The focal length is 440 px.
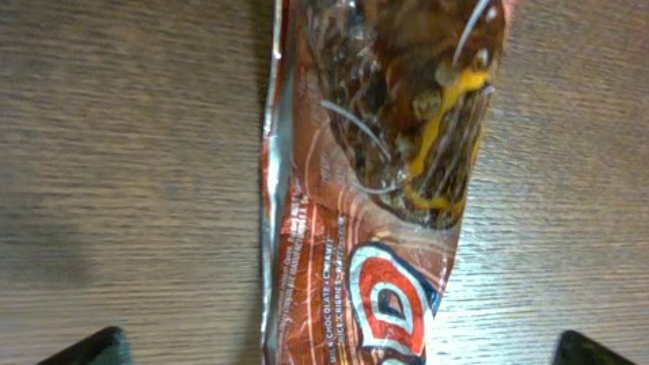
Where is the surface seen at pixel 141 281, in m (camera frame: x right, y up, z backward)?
(-0.045, -0.025, -0.110)

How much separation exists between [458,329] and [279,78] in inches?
3.97

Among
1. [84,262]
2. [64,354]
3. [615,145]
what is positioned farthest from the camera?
[615,145]

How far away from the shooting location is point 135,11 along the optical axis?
0.283 ft

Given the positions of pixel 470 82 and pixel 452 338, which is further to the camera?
pixel 452 338

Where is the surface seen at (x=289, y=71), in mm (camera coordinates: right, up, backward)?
(-7, 22, -89)

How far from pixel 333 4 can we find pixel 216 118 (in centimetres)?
3.6

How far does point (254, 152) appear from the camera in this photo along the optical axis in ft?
0.338

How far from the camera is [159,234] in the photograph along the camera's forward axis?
0.106 meters

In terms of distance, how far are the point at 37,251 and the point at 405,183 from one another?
0.084 meters

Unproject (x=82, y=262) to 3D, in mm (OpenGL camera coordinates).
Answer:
(-57, -19, -104)

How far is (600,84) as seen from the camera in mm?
118

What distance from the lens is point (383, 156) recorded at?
8.7 cm

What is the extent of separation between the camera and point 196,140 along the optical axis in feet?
0.324

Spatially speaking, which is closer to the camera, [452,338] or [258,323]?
[258,323]

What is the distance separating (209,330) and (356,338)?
0.144 ft

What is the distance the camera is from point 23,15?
0.083 meters

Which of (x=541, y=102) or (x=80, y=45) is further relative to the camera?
(x=541, y=102)

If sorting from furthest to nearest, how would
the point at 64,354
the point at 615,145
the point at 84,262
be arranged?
the point at 615,145 → the point at 84,262 → the point at 64,354

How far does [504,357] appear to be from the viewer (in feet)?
0.508

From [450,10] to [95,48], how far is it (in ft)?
0.223

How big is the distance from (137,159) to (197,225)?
0.021 meters

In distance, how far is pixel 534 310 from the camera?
0.148 m
